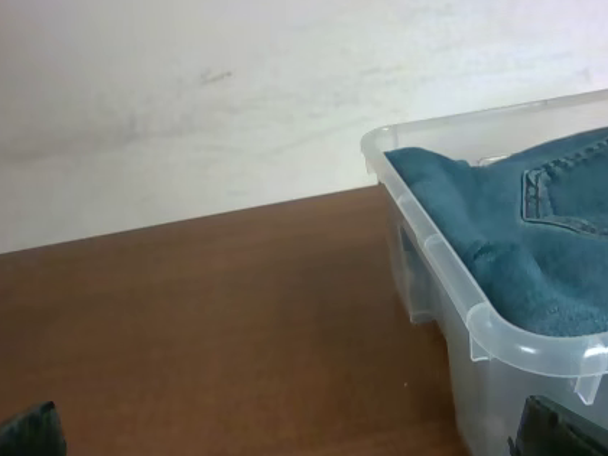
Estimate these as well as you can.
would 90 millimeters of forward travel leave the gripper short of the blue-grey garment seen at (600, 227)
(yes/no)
yes

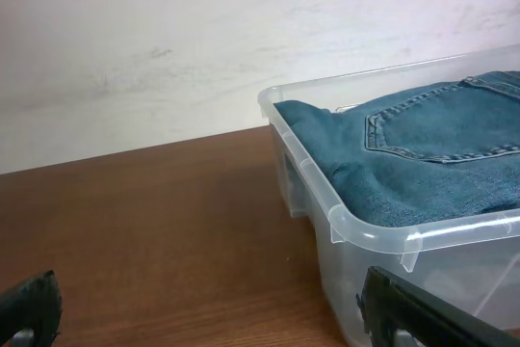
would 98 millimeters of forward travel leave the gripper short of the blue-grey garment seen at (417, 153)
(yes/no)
yes

